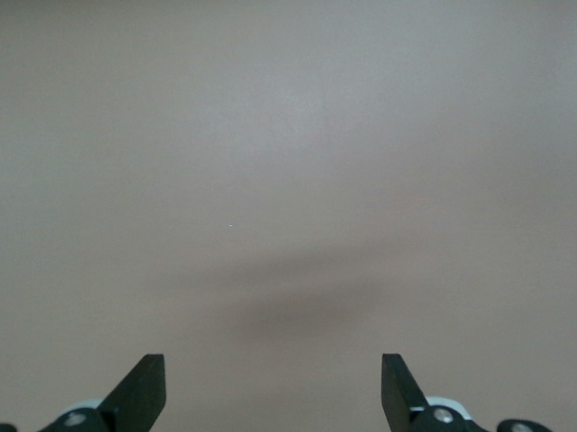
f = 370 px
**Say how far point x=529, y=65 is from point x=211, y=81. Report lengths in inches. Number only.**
18.9

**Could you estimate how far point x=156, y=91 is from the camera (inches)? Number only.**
22.0

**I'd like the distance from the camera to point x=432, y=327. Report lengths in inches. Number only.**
23.7

